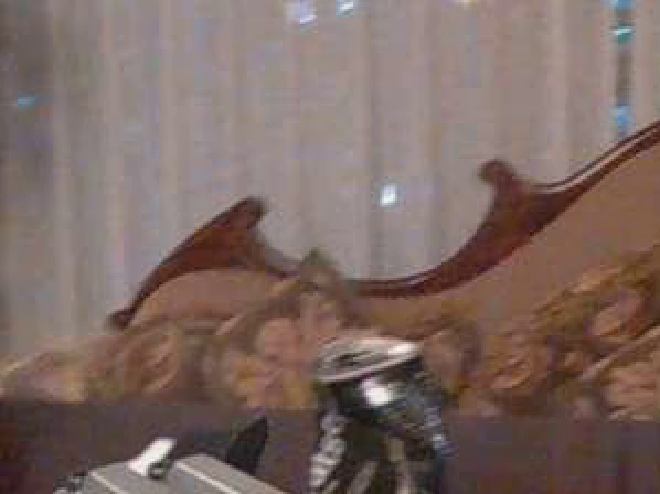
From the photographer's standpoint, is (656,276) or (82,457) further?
(656,276)

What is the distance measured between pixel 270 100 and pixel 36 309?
102.6cm

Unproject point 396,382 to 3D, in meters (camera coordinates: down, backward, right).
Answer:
(0.059, -0.379, 0.030)

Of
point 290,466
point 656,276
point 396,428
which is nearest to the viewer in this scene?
point 396,428

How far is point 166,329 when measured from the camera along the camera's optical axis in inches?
71.00

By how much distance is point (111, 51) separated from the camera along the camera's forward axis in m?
2.736

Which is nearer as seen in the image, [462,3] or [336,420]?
[336,420]

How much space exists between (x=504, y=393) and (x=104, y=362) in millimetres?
841

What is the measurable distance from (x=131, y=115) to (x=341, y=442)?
2.466 m

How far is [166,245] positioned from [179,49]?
0.602 m

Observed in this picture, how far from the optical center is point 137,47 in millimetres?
2713

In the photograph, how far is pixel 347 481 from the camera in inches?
16.20

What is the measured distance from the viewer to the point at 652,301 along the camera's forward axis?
60.13 inches

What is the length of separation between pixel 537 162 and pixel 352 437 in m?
2.135

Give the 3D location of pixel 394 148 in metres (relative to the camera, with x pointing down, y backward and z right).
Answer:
(-0.289, -2.534, 0.192)

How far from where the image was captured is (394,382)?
37.9 cm

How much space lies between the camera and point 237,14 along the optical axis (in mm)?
2618

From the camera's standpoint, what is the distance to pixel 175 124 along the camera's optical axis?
2706 mm

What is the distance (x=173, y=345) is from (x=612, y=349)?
857mm

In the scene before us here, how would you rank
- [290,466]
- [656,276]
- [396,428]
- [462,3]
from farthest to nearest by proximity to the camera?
[462,3], [656,276], [290,466], [396,428]

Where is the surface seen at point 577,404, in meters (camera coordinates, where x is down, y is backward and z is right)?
(0.267, -1.427, 0.418)

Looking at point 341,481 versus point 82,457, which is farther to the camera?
point 82,457

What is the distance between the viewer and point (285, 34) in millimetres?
2584
